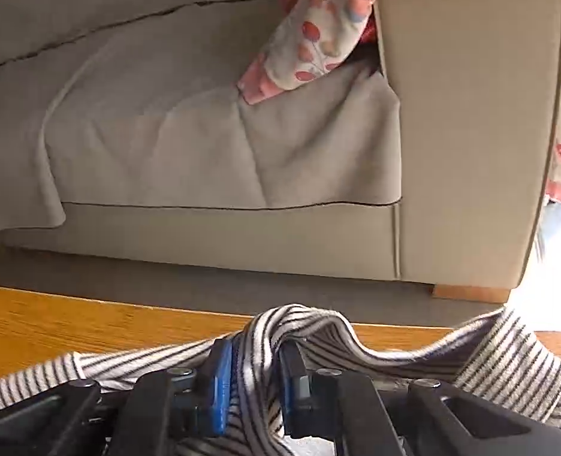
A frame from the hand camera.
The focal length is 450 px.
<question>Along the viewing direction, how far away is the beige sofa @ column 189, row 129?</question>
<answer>0.643 m</answer>
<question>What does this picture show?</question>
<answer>A gripper holds striped fabric over a wooden surface, with a beige sofa and a patterned cushion or cloth behind it.</answer>
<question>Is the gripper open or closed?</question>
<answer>Closed on the fabric</answer>
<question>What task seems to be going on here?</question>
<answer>Handling a striped garment or cloth, perhaps folding it</answer>
